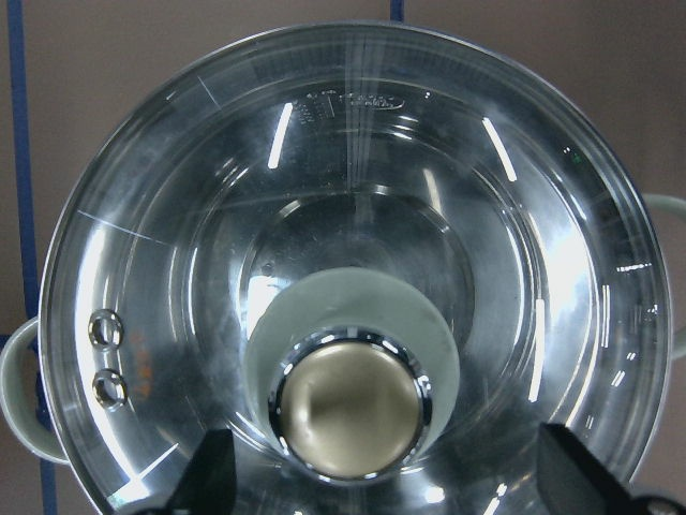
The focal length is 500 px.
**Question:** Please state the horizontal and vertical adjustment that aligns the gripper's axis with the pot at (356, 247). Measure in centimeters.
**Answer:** left: 0.6 / up: 4.9

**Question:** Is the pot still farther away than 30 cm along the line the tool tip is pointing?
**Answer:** No

